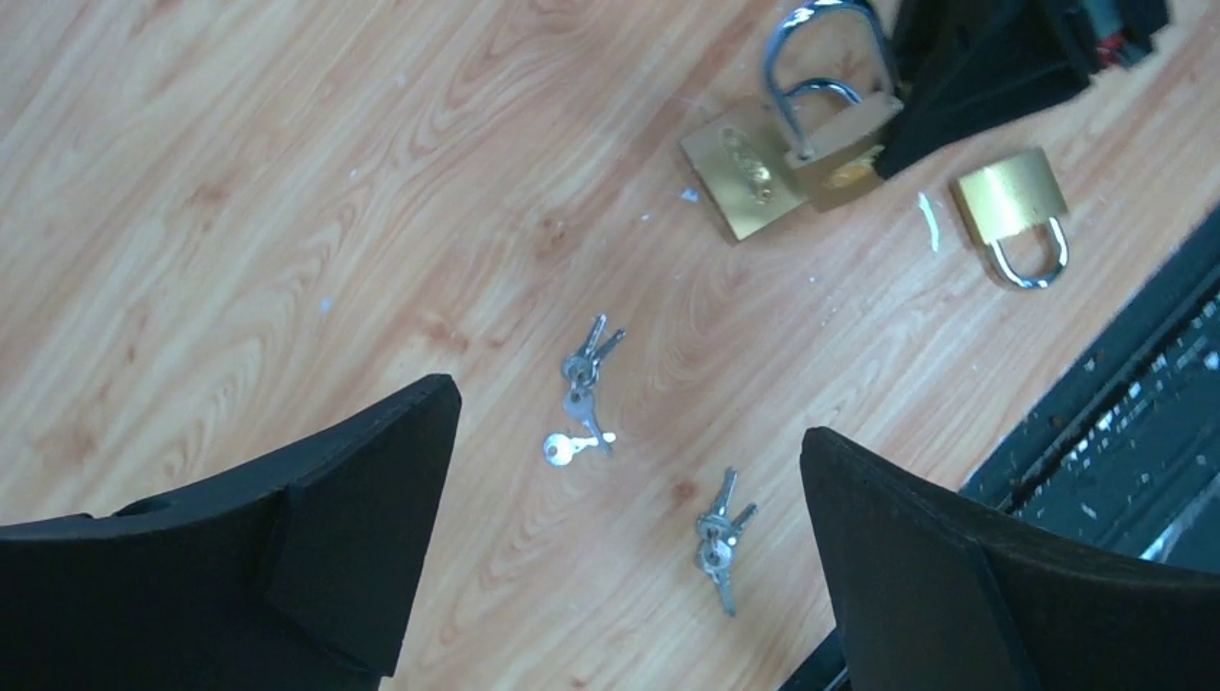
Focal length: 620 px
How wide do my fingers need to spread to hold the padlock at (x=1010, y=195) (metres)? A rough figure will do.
0.05 metres
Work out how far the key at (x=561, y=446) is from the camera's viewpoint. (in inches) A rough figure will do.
14 inches
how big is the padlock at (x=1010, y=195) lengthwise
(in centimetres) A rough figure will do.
7 centimetres
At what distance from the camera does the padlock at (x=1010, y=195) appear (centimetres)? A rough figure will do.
33 centimetres
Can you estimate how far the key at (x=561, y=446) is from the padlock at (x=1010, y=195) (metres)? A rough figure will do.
0.28 metres
